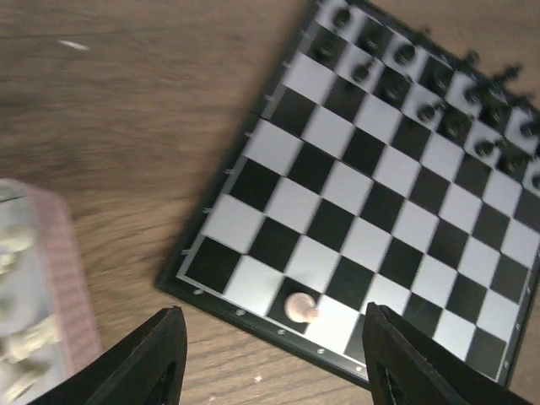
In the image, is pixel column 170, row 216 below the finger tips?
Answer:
No.
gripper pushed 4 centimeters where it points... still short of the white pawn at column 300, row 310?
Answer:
Yes.
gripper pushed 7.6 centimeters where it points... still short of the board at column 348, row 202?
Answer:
Yes.
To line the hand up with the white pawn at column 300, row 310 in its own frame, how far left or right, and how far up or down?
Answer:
1.7 centimeters right; 8.4 centimeters down.
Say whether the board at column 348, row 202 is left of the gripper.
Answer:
No.
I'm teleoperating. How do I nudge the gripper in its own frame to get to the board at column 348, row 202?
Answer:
5.6 centimeters right; 3.1 centimeters down; 15.6 centimeters forward.
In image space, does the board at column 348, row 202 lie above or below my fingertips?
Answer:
Above.
